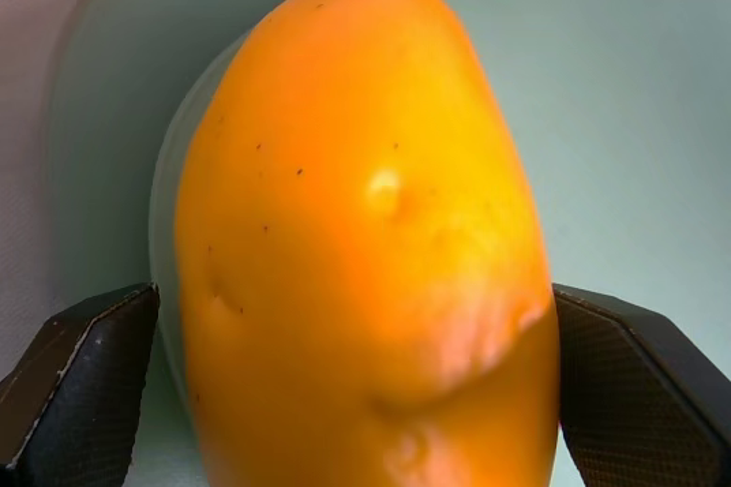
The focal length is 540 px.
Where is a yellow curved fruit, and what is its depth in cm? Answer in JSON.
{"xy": [364, 263], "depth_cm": 6.5}
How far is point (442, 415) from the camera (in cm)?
6.6
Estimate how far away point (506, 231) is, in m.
0.072
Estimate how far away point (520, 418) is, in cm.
7.3
